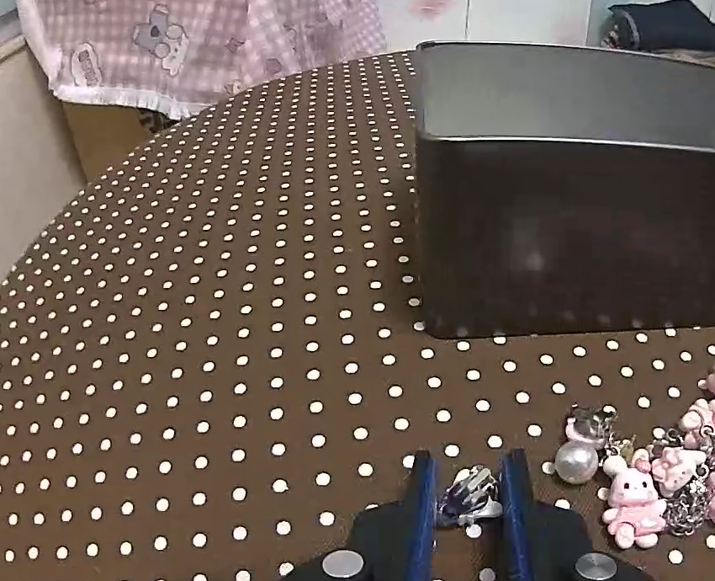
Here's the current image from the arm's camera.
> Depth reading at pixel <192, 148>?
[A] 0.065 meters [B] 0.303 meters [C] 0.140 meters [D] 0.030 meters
B
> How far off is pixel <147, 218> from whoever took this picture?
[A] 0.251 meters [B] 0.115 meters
A
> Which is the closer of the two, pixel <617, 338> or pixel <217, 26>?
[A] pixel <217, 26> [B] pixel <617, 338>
B
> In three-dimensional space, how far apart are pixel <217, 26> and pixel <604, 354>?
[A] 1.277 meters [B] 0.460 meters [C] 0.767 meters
C
